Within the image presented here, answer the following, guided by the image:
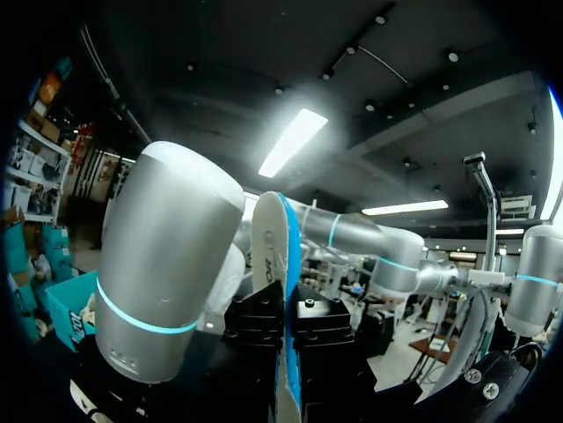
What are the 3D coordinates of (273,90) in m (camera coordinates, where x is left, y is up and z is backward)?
(0.168, 1.610, -1.988)

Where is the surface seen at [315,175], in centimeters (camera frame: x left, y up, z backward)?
(-58.4, 80.9, -364.7)

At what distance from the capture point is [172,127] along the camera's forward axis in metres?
3.077

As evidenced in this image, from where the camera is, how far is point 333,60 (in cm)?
136.0

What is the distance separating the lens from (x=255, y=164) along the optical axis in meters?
4.167

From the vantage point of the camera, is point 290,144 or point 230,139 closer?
point 290,144

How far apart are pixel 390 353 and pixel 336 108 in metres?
3.266

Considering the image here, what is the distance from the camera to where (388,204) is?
158.46 inches

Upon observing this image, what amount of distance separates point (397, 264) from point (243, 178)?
4940 mm

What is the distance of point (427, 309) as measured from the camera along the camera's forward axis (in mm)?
2743

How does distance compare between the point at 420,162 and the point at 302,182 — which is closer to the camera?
the point at 420,162

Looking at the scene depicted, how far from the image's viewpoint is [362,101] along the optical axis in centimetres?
180.0

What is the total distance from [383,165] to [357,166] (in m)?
0.520

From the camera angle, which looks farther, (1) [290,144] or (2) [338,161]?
(2) [338,161]

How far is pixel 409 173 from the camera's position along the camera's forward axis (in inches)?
111.54

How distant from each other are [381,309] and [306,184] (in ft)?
11.092

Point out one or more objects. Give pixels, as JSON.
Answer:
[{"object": "insole", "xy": [283, 263]}]

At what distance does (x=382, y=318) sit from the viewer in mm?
1640
